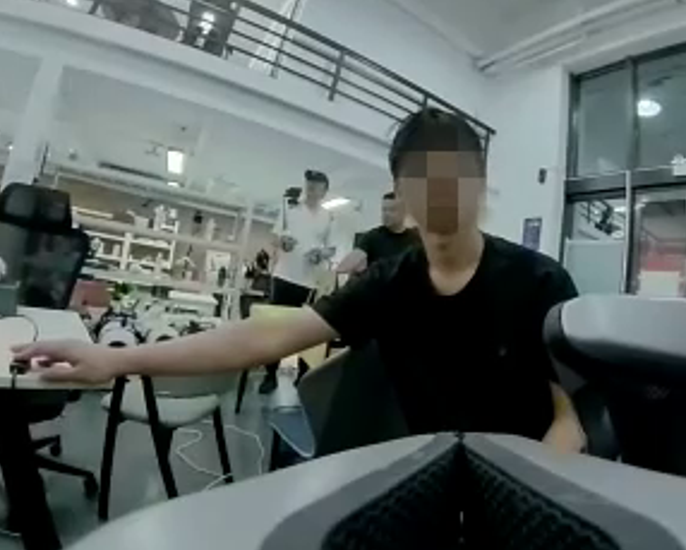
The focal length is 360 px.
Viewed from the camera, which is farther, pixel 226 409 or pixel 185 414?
pixel 226 409

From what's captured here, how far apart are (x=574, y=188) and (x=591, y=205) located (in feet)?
1.093

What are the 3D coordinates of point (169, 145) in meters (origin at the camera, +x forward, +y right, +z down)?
(4.434, -2.210, -1.552)

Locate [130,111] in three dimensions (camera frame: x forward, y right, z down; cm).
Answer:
(359.8, -229.5, -163.5)

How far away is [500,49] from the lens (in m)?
4.498

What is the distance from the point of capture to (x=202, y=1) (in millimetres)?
3277

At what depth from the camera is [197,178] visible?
4.731 metres

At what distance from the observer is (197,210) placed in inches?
136.69

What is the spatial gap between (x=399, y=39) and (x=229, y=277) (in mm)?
3611

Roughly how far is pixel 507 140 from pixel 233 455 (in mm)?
4968

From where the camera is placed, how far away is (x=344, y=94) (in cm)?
393.1

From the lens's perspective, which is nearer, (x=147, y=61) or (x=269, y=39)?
(x=147, y=61)

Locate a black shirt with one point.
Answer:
(452, 330)

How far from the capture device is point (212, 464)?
5.486ft

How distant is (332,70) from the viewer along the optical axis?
3.918 metres

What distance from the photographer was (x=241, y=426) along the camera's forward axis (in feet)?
7.119

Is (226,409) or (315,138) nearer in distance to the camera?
(226,409)

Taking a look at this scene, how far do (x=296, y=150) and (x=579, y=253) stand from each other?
355.8 centimetres
